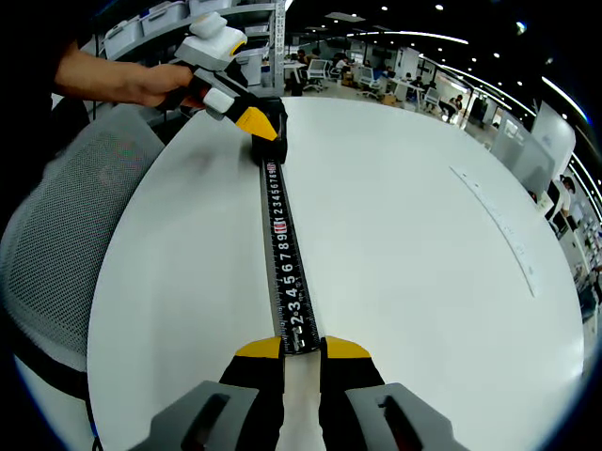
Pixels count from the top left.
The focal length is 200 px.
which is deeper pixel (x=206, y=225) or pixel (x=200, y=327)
Pixel (x=206, y=225)
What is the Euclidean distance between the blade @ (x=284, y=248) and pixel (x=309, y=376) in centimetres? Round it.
Roughly 10cm
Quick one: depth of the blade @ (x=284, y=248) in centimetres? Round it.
Roughly 16cm
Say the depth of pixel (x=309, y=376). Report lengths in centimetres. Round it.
Roughly 11cm
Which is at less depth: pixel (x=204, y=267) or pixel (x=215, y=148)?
Pixel (x=204, y=267)
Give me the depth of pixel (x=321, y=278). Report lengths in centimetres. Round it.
Roughly 16cm
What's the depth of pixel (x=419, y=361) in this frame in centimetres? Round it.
Roughly 11cm
